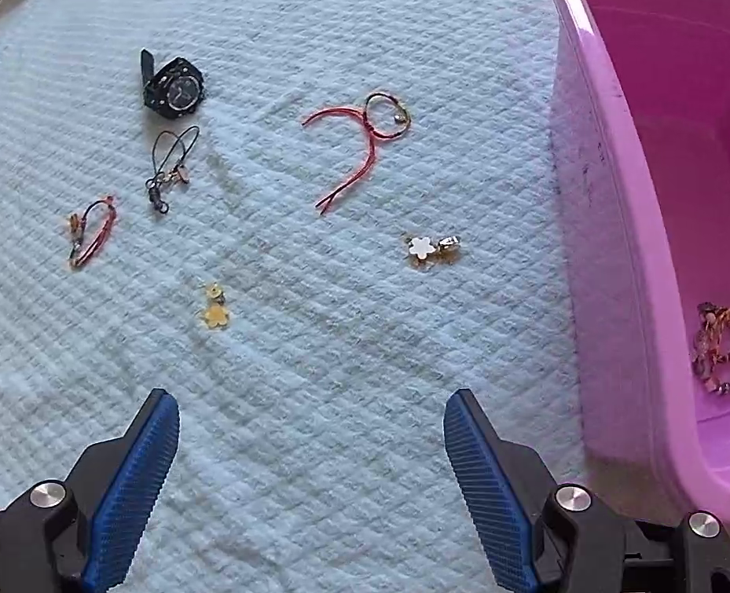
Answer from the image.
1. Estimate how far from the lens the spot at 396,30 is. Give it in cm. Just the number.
46.0
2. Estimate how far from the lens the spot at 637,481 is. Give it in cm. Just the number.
29.5
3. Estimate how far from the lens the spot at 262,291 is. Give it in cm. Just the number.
38.4
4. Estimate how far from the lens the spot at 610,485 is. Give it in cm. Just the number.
29.7
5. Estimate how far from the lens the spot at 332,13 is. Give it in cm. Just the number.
48.3
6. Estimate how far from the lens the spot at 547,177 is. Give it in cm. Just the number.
38.3
